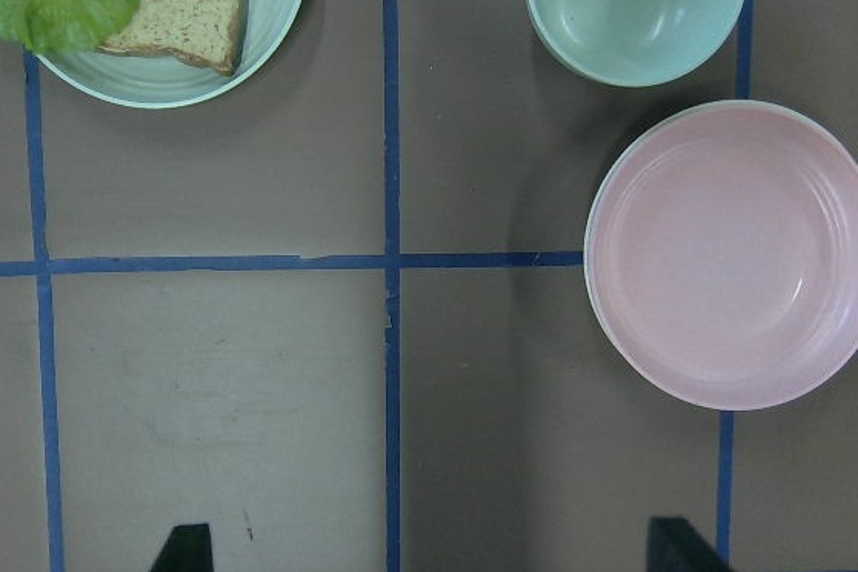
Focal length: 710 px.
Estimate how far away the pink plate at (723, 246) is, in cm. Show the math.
True span ≈ 20.5 cm
Opposite edges: (721, 102), (721, 408)
Span in pixels = 408 - 102 = 306 px
Depth = focal length * true span / span in pixels = 710 * 20.5 / 306 = 47.6 cm
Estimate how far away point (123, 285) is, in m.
0.497
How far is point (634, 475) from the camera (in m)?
0.518
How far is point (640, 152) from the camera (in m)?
0.470
